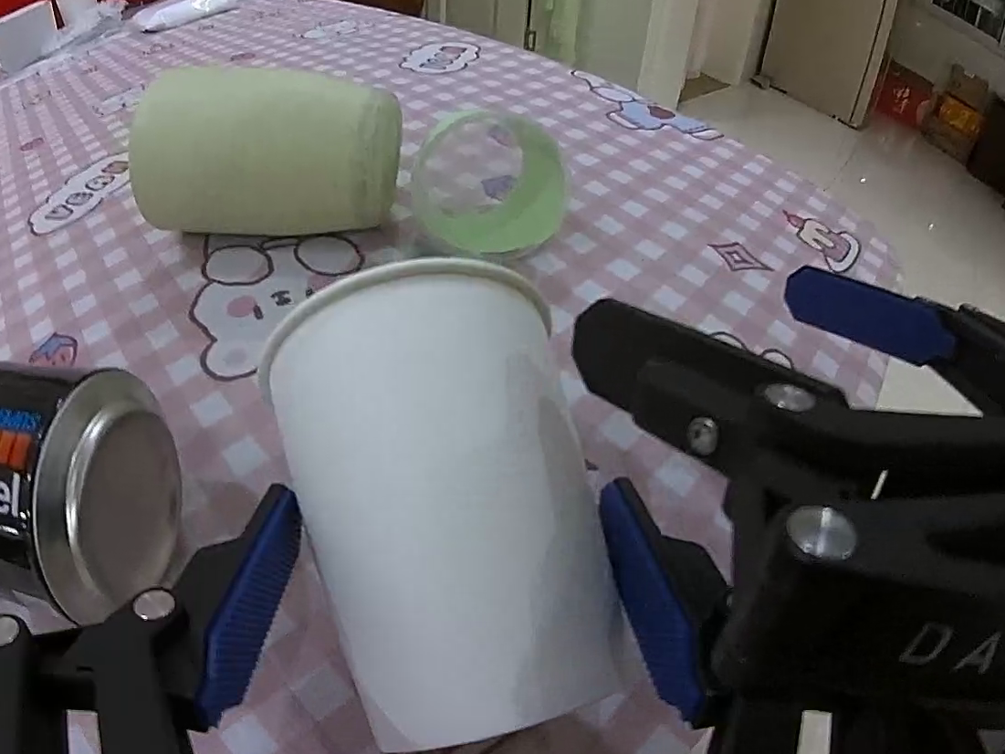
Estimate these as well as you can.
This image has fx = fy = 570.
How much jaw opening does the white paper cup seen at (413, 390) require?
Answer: approximately 5.5 centimetres
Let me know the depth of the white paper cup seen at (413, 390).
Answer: approximately 9.9 centimetres
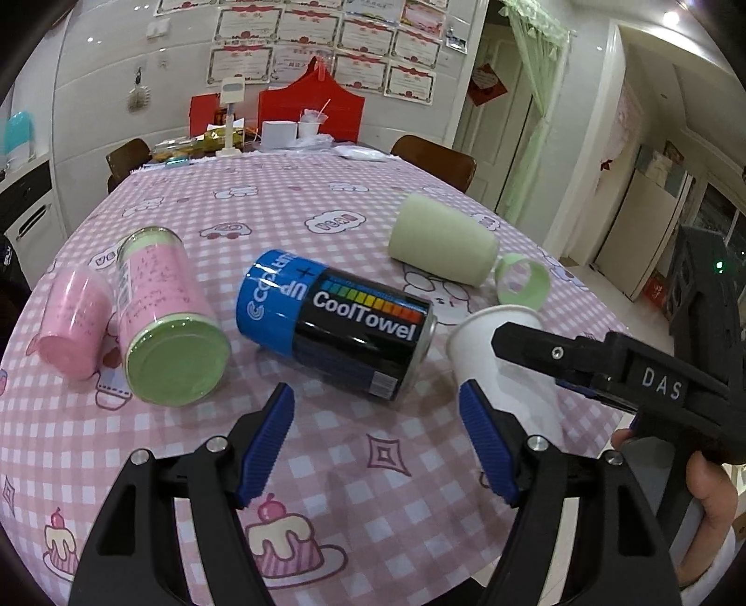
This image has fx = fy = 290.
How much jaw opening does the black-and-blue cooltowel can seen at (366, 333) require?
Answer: approximately 5.8 centimetres
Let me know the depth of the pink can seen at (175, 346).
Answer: approximately 11.9 centimetres
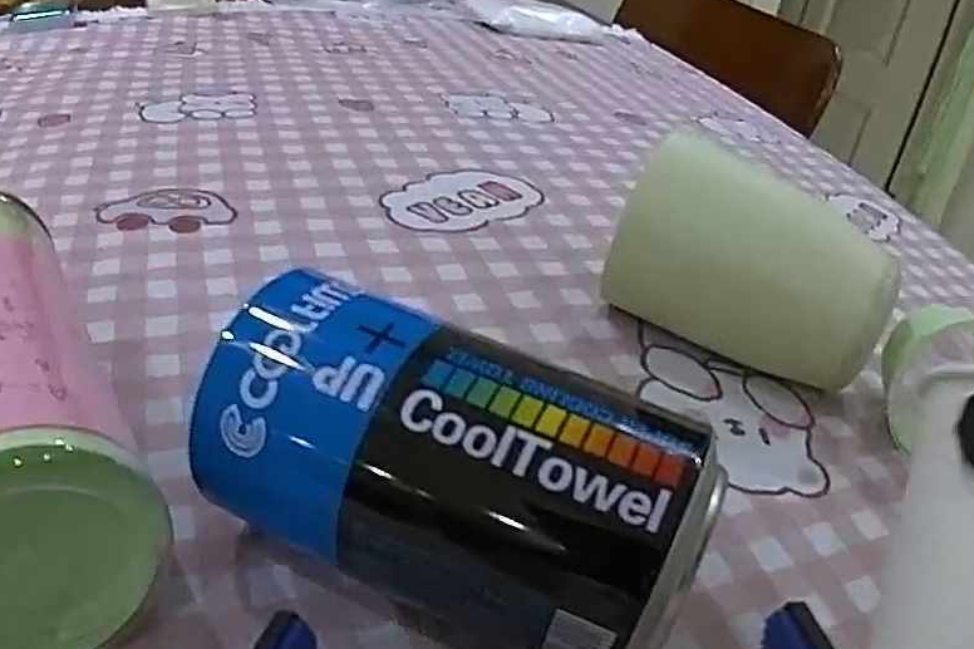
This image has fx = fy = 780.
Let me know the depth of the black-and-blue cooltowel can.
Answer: approximately 14.9 centimetres
